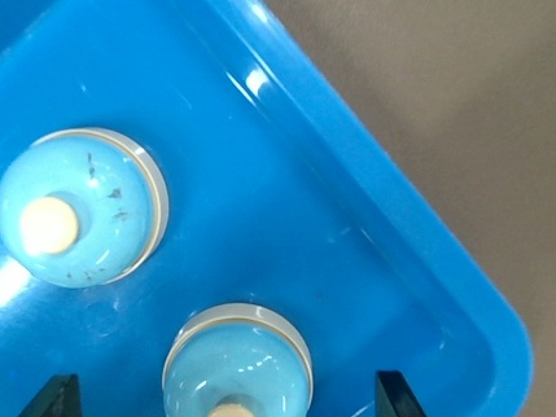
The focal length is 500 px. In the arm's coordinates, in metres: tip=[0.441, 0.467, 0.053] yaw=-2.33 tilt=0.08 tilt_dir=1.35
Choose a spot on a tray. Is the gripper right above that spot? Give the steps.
Tray: at (86, 8)
Going straight down, the gripper lands at: (234, 352)
Gap right in the image ≈ -0.062 m
Gap up in the image ≈ 0.129 m
Image right, in the arm's axes = (cos(yaw), sin(yaw)) = (cos(-2.33), sin(-2.33)) = (-0.688, -0.725)
Image up, in the arm's axes = (-sin(yaw), cos(yaw)) = (0.725, -0.688)
Move = gap right × image right + gap up × image up = -0.062 × (-0.688, -0.725) + 0.129 × (0.725, -0.688) = (0.136, -0.044) m
New position = tip + move = (0.441, 0.467) + (0.136, -0.044) = (0.577, 0.423) m
Length of the move = √(0.136² + (-0.044)²) = 0.143 m
Lined up (within 0.02 m)? 0.143 ≥ 0.02, so no
